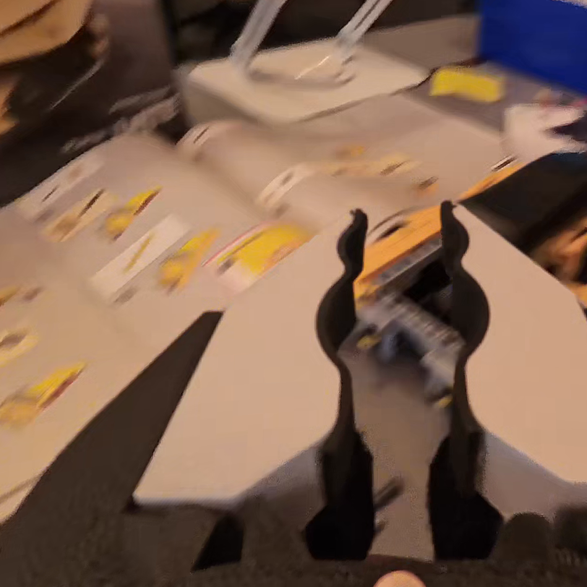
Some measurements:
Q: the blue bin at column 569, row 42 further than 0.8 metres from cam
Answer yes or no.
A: no
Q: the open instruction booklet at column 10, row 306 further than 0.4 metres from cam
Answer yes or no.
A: no
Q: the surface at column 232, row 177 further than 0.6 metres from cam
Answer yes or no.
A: no
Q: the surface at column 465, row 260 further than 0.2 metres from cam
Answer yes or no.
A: no
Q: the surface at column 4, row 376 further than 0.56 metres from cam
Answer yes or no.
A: no
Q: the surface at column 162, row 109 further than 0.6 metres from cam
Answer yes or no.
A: no
